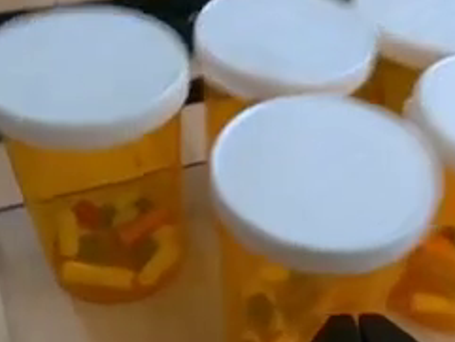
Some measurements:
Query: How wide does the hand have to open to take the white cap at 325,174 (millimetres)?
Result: 44 mm
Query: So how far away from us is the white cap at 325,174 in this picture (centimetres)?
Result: 11.9 cm
